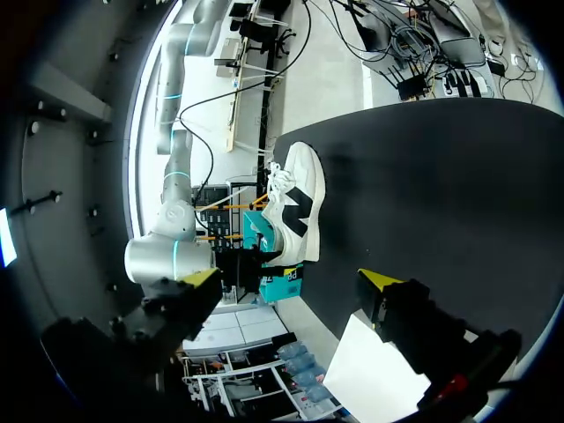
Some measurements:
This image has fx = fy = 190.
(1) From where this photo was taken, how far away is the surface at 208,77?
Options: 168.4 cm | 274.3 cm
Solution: 274.3 cm
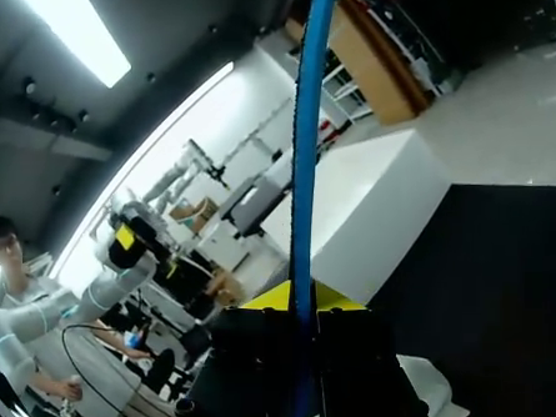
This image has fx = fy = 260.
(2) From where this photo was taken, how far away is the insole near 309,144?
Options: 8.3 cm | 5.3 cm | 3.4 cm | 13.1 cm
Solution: 8.3 cm
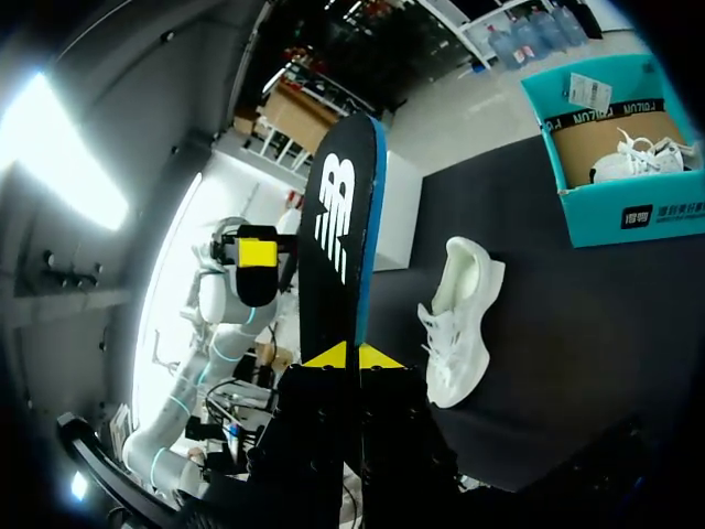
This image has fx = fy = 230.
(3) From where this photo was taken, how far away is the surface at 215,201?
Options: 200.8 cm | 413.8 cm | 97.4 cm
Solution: 413.8 cm
